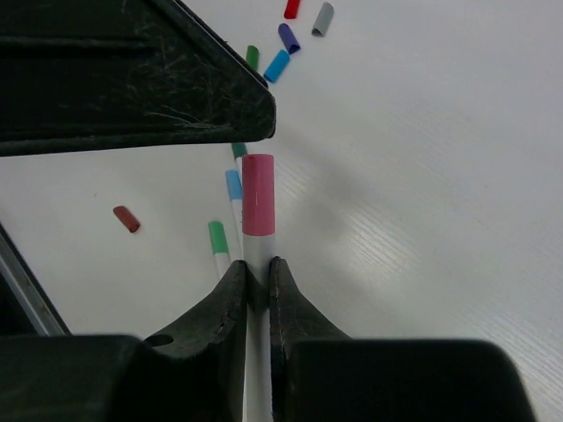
The white pen near (259, 246) is less than 0.06 meters from camera, true? True or false? If something is missing from the image, reply "missing".
Answer: false
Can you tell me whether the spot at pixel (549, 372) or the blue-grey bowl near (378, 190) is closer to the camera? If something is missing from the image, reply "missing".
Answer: missing
farther from camera: the spot at pixel (511, 246) than the pink cap near (257, 192)? True or false? If something is missing from the image, reply "missing".
Answer: true
Is the distance from the camera to the spot at pixel (134, 291) smaller than the distance from the camera to the spot at pixel (88, 186)? True or false?
Answer: true
